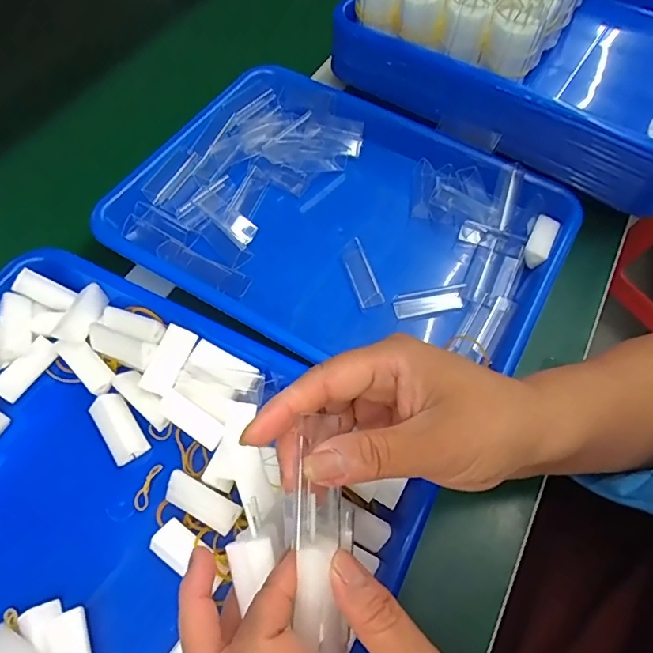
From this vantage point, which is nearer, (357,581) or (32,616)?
(357,581)

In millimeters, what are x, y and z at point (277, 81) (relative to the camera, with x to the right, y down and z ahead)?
(-47, -234, 463)

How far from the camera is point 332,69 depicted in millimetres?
473

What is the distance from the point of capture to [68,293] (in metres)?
0.352

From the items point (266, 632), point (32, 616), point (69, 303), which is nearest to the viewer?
point (266, 632)

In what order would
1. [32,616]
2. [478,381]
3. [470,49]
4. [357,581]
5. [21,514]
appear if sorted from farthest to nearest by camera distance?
[470,49] → [21,514] → [32,616] → [478,381] → [357,581]

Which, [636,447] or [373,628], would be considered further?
[636,447]

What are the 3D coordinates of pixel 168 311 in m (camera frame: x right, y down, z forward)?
(-0.110, -0.011, 0.337)

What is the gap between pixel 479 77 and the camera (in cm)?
39.5

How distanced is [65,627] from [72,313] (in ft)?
0.612

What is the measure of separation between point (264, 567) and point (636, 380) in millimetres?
220

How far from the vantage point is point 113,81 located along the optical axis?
3.000ft

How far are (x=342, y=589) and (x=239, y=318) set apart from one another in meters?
0.195

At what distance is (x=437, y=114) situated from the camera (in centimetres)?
43.8

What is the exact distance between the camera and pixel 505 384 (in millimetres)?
225

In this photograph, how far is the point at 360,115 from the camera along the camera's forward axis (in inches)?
17.73

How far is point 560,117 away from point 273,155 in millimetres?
240

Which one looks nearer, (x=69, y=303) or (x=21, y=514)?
(x=21, y=514)

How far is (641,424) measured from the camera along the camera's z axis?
0.840ft

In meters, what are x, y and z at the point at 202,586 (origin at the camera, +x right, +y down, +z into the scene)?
(-0.051, 0.108, 0.201)

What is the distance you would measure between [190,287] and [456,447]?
227 mm

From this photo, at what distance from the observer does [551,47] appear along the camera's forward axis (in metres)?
0.457

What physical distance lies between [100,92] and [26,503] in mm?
849
